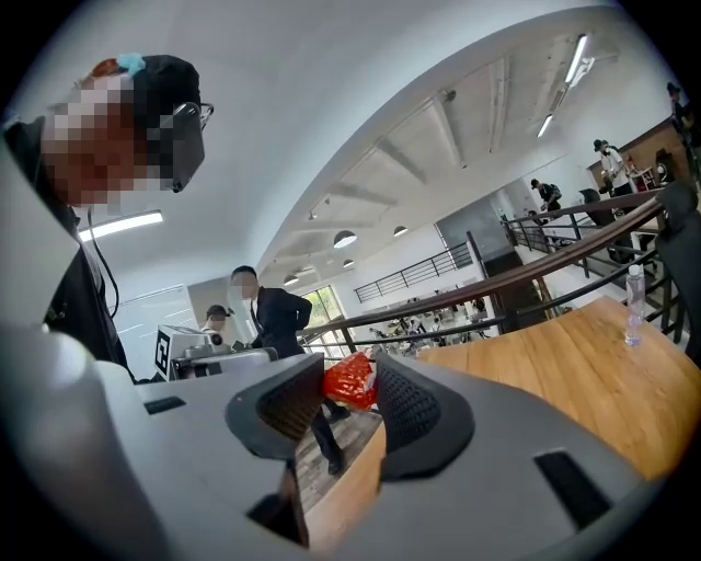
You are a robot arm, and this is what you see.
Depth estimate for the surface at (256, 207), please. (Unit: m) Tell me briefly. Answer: In this image, the depth of the surface at (256, 207) is roughly 1.676 meters.
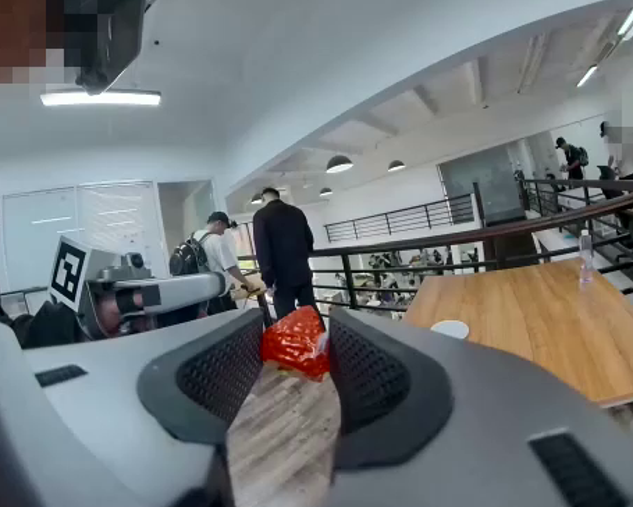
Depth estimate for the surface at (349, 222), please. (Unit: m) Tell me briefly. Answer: In this image, the depth of the surface at (349, 222) is roughly 6.801 meters.
